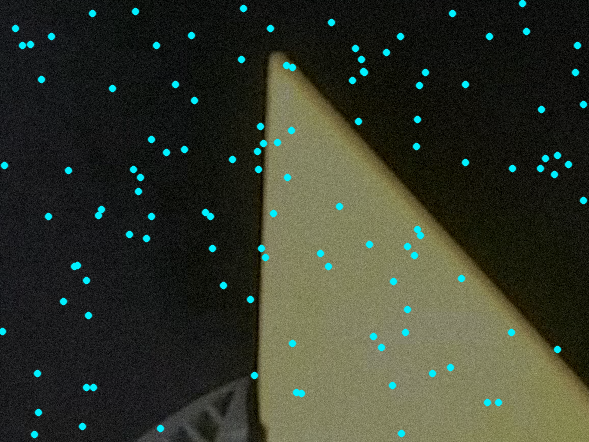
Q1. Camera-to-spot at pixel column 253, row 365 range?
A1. 12.0 cm

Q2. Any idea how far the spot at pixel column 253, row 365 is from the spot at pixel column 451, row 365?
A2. 2.7 cm

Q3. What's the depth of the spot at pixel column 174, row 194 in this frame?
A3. 11.0 cm

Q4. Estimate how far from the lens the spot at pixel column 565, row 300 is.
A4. 11.6 cm

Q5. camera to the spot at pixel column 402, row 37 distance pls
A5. 10.1 cm

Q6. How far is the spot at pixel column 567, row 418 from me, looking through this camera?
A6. 11.0 cm

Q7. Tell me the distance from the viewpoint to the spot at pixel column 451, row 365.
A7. 10.9 cm

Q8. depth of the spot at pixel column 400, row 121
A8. 10.5 cm

